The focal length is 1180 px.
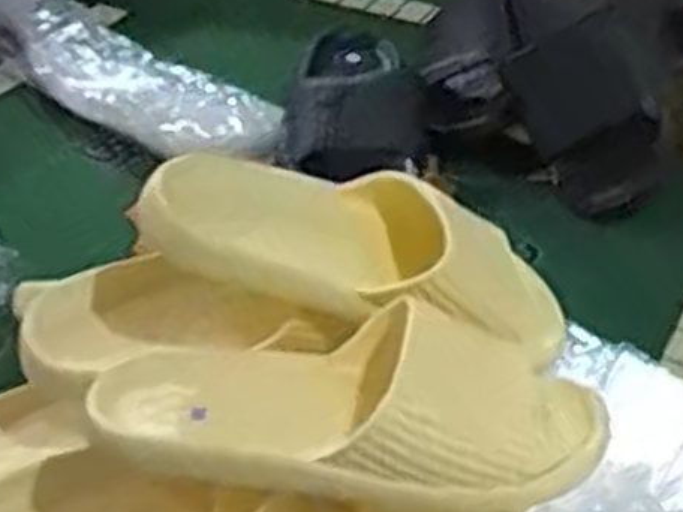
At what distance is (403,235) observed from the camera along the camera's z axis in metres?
0.656

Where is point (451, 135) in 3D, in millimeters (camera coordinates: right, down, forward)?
(84, -92, 898)

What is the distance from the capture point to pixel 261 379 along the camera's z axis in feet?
1.971

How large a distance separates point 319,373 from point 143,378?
0.286 feet

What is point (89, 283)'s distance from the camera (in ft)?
2.181

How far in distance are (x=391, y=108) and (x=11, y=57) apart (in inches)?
13.42

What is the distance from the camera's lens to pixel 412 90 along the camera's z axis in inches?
36.14

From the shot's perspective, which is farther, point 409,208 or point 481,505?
point 409,208

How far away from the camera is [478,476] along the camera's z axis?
528 millimetres

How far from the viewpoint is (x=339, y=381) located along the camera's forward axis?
1.954 ft

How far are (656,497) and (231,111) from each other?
476mm

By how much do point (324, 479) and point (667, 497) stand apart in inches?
7.68

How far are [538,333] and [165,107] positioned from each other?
42.7 cm

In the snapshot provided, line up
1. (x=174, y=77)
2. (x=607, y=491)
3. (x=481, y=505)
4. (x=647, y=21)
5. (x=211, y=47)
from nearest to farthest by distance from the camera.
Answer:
(x=481, y=505)
(x=607, y=491)
(x=647, y=21)
(x=174, y=77)
(x=211, y=47)

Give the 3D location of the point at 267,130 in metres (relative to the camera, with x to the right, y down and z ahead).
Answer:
(-0.058, -0.098, 0.930)

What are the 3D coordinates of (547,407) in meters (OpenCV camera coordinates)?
(0.103, 0.076, 0.584)

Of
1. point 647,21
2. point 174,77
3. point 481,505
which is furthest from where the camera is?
point 174,77

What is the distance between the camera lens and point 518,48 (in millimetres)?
905

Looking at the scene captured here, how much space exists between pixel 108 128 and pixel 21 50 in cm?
12.9

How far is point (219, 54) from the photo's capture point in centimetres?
108.9

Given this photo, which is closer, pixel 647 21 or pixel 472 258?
pixel 472 258

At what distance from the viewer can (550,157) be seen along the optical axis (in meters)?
0.875
